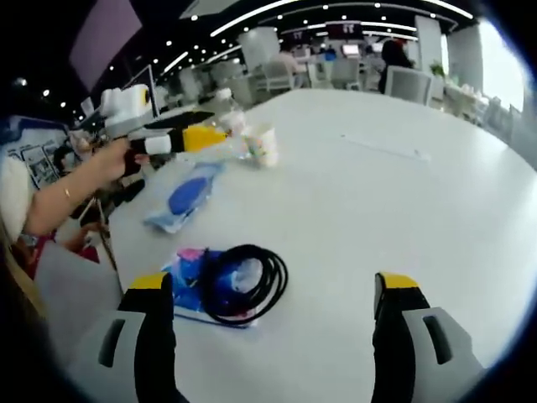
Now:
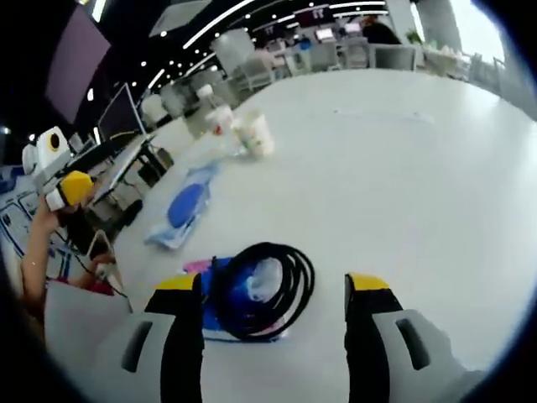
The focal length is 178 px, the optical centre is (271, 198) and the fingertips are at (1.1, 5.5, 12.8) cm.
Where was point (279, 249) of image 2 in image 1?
[262, 253]
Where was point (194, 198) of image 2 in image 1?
[196, 191]
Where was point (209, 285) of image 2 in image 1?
[199, 271]
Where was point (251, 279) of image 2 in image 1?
[235, 273]
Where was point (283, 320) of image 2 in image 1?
[255, 310]
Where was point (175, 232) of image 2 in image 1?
[174, 219]
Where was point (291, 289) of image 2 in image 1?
[266, 285]
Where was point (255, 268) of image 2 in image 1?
[240, 264]
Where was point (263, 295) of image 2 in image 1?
[243, 288]
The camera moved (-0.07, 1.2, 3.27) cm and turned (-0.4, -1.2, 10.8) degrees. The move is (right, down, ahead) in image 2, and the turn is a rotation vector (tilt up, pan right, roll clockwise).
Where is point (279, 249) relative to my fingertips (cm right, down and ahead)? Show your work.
In image 1: (262, 253)
Lens distortion: small
Without the rotation = (262, 253) rotated by (0.4, 1.2, -10.8) degrees = (276, 252)
Disparity in x = 276 - 279 = -3 px, too small to triangulate
Depth ≈ 16.6 cm
Right of the camera ≈ 0.8 cm
Down from the camera ≈ 4.9 cm
Offset = (right, down, depth) - fingertips = (0.8, 4.9, 16.6) - (1.1, 5.5, 12.8) = (-0.3, -0.6, 3.8) cm
Between the fingers? no
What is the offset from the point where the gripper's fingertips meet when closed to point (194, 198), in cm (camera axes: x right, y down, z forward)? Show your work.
In image 1: (196, 191)
Lens distortion: small
Without the rotation = (196, 191) rotated by (0.4, 1.2, -10.8) degrees = (200, 204)
Disparity in x = 200 - 194 = 6 px, too small to triangulate
Depth ≈ 31.9 cm
Right of the camera ≈ -14.8 cm
Down from the camera ≈ 0.0 cm
Offset = (right, down, depth) - fingertips = (-14.8, 0.0, 31.9) - (1.1, 5.5, 12.8) = (-15.9, -5.5, 19.1) cm
Between the fingers? no
